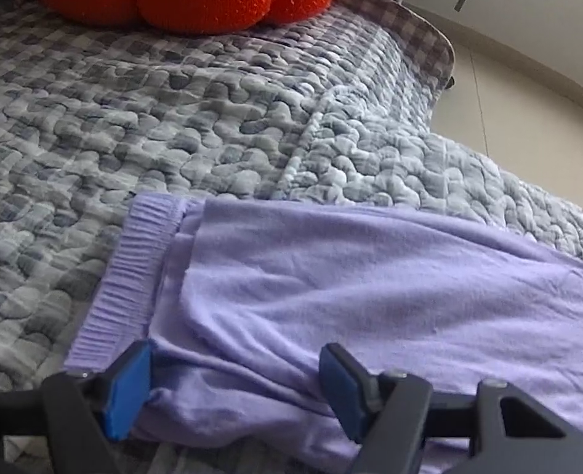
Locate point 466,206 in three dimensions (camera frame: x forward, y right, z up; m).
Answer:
(0.274, 0.110, 0.019)

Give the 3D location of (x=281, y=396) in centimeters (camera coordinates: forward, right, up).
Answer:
(15.2, -0.3, -5.5)

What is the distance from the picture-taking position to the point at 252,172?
0.279 metres

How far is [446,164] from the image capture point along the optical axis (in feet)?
0.987

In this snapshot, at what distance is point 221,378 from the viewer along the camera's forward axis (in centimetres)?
15.1

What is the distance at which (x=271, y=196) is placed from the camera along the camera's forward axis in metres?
0.253

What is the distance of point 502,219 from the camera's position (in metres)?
0.281

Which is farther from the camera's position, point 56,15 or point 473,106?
point 473,106

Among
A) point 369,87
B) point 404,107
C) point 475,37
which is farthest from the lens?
point 475,37

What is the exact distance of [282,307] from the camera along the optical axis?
0.183 meters

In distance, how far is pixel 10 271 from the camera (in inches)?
7.75

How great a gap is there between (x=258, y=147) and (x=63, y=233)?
5.44 inches

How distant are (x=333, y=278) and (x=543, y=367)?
11.5cm

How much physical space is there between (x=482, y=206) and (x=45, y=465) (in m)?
0.278

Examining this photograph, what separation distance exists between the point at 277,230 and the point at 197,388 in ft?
0.270

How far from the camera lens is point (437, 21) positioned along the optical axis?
190.4 cm

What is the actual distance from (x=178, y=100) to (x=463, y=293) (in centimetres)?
23.4

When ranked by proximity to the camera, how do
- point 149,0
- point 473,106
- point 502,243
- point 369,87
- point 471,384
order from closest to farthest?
point 471,384, point 502,243, point 149,0, point 369,87, point 473,106

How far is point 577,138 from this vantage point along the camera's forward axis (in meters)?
1.558

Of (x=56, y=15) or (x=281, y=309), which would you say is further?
(x=56, y=15)

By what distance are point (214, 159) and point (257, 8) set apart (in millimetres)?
206

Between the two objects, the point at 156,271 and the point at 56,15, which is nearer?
the point at 156,271

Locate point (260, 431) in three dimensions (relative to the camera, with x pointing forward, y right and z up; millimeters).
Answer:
(143, -9, -64)
